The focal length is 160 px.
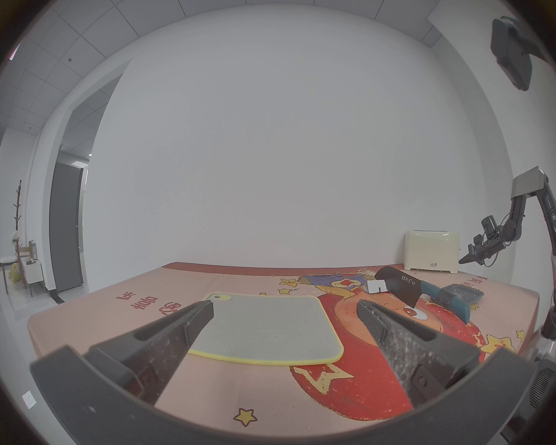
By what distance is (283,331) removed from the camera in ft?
0.718

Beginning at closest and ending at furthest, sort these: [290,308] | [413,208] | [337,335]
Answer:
1. [337,335]
2. [290,308]
3. [413,208]

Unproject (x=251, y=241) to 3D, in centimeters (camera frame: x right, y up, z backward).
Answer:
(-10.4, -7.3, -61.7)

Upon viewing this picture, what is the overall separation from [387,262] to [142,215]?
1163mm

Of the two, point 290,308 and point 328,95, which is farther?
point 328,95

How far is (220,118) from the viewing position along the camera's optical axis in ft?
2.053

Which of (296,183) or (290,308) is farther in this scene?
(296,183)

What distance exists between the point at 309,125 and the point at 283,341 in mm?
752

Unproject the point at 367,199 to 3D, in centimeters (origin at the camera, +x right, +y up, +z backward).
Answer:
(38.3, 9.9, -61.8)

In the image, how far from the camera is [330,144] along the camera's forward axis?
0.624 metres

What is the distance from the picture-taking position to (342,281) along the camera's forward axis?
454mm

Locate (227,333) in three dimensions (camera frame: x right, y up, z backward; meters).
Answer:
(-0.080, -0.172, -0.208)

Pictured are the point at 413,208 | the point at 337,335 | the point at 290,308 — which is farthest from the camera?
the point at 413,208

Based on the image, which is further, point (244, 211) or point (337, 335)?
point (244, 211)

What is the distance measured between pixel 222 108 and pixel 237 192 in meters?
0.423

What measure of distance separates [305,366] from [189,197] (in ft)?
2.264

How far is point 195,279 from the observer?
435 millimetres

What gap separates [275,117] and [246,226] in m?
0.491

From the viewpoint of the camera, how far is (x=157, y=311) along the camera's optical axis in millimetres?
237

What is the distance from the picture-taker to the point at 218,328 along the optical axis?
21.6 centimetres

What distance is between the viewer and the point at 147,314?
0.217 m

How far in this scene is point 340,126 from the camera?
0.625 m

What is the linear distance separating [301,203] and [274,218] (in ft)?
0.402
